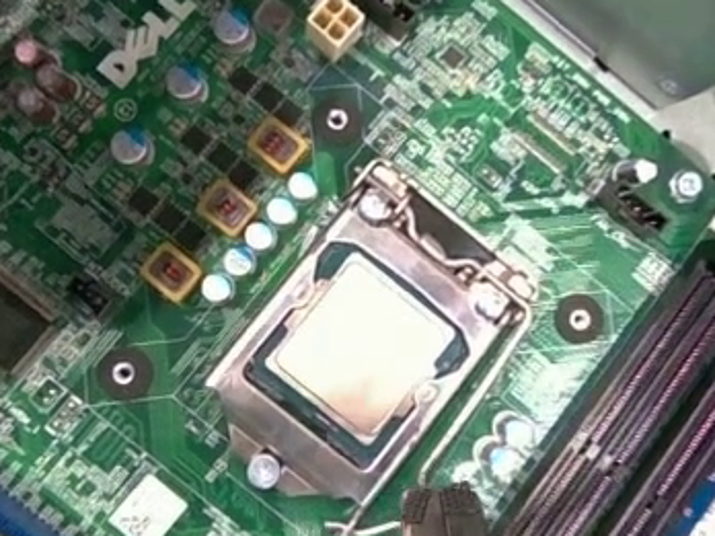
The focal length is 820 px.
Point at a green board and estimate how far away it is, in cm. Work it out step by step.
Position in the image: (492, 120)
Edges: (0, 71), (515, 474)
Size in pixels = sqrt((515 - 0)^2 + (474 - 71)^2) = 654 px
Real size: about 15.1 cm
Depth = focal length * real size / size in pixels = 820 * 15.1 / 654 = 18.9 cm
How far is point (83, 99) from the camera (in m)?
0.187
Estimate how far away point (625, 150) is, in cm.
20.4
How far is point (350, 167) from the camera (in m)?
0.194
